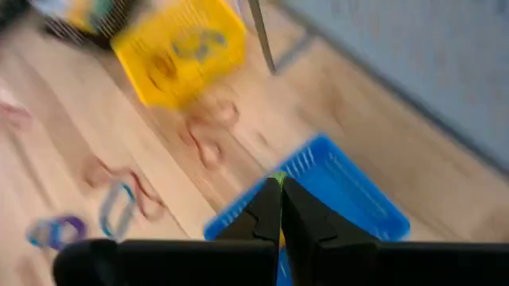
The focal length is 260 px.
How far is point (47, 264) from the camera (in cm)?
34.6
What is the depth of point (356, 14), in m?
0.341
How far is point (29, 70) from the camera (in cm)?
46.0
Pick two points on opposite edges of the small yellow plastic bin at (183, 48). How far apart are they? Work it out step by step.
Actual size: about 15.5 cm
Edges: (131, 81), (239, 19)
Size in the image = sqrt((239 - 131)^2 + (81 - 19)^2) = 125 px
